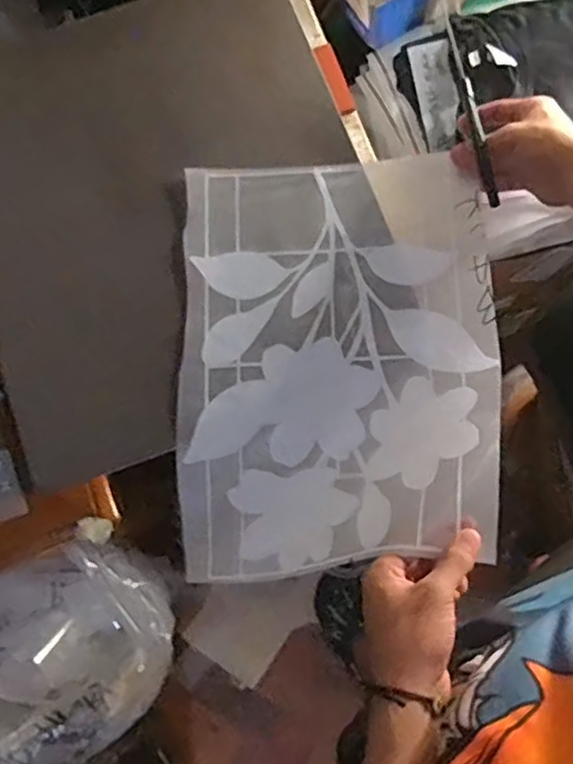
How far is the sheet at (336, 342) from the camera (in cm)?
58.1
